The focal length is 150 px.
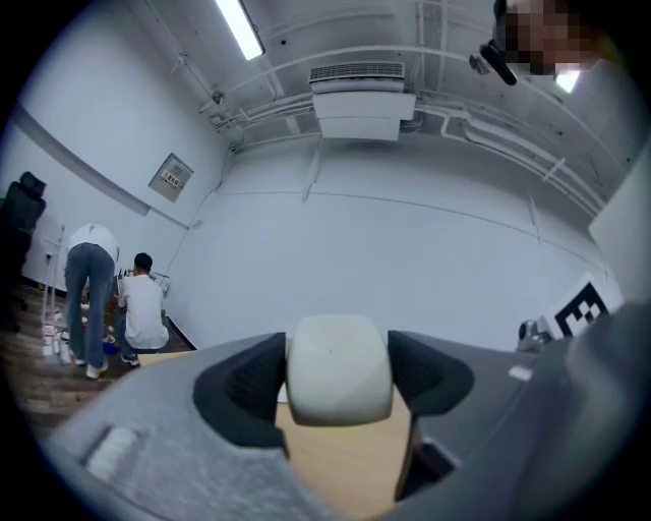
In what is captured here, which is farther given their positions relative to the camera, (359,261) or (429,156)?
(429,156)

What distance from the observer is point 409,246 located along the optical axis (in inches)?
43.33

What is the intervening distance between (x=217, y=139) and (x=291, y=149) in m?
1.223

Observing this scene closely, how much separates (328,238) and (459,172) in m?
1.559

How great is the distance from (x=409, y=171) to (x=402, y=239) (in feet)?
2.572

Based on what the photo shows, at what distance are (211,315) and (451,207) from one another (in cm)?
252.0

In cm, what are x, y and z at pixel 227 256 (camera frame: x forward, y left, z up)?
(145.2, 108.5, 3.1)

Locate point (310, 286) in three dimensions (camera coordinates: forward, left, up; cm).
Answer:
(117.4, 14.7, -20.7)

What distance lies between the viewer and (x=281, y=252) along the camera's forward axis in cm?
132.1

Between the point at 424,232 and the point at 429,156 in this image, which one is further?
the point at 429,156

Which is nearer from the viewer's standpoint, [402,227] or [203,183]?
[402,227]

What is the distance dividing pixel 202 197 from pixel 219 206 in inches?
14.78

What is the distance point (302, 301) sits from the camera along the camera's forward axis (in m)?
1.150

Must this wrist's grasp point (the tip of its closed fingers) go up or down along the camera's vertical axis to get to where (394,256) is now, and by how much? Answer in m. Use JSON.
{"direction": "up", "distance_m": 0.076}

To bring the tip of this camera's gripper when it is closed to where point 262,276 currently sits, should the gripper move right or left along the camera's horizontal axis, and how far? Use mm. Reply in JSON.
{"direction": "left", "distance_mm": 599}

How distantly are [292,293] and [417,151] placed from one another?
6.493 feet

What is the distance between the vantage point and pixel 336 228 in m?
1.277

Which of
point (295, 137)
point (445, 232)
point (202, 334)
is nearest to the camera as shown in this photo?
point (445, 232)

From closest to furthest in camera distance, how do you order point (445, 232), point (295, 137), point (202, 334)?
1. point (445, 232)
2. point (202, 334)
3. point (295, 137)

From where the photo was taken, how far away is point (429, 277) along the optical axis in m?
1.003

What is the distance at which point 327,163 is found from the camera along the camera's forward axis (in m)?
1.566

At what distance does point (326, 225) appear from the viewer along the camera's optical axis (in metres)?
1.307

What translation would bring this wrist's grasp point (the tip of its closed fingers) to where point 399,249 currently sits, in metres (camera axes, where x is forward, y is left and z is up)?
(1.002, -0.522, 0.130)

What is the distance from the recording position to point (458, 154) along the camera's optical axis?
1.260 m

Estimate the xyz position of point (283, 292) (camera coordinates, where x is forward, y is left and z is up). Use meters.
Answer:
(1.207, 0.378, -0.267)

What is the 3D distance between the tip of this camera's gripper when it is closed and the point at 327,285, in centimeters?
105.1

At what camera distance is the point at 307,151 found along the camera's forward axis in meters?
1.676
